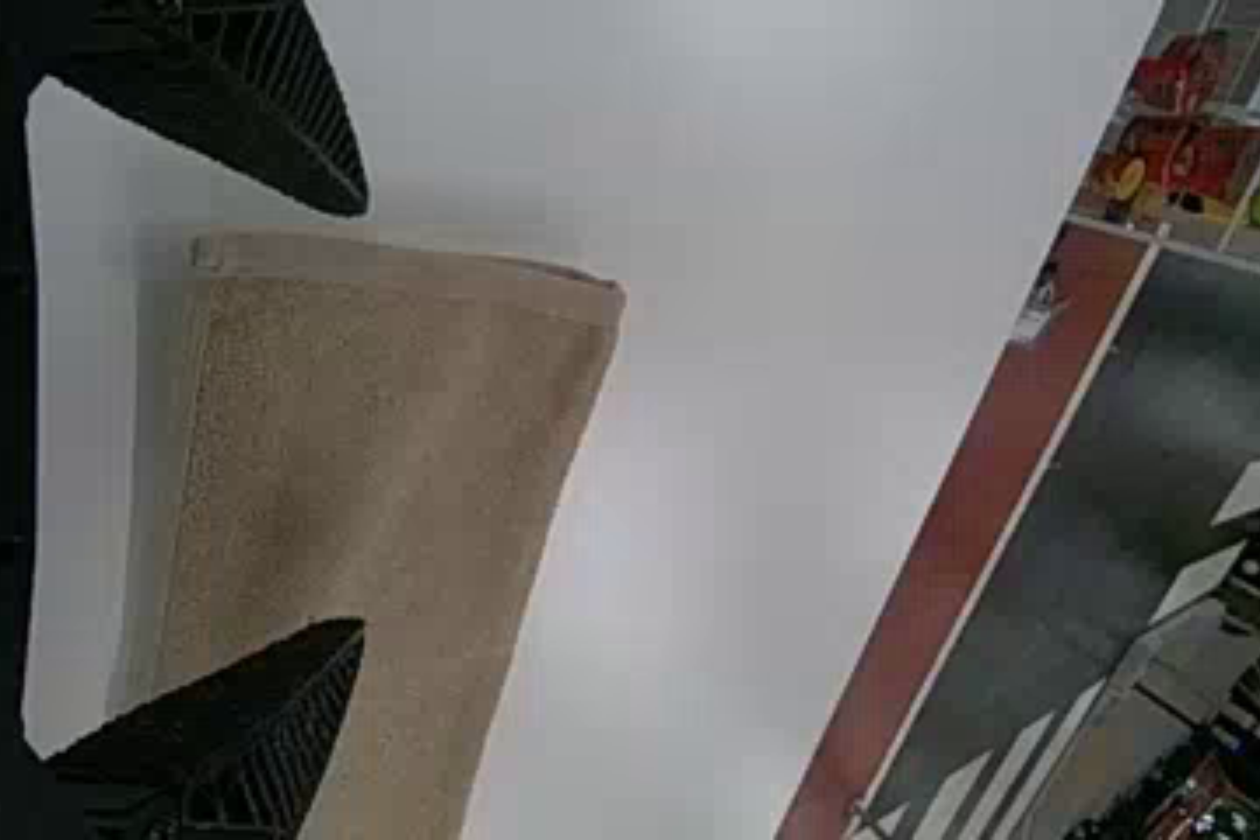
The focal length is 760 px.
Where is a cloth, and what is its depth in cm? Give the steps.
Position in the image: (397, 369)
Edges: (177, 520), (538, 563)
Size in the image = √((538 - 177)² + (563 - 520)²) = 364 px
Physical size ≈ 15.4 cm
Distance from the camera = focal length · physical size / size in the image = 760 · 15.4 / 364 = 32.2 cm
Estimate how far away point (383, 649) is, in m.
0.351
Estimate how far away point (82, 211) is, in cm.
23.7
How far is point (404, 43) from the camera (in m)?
0.265
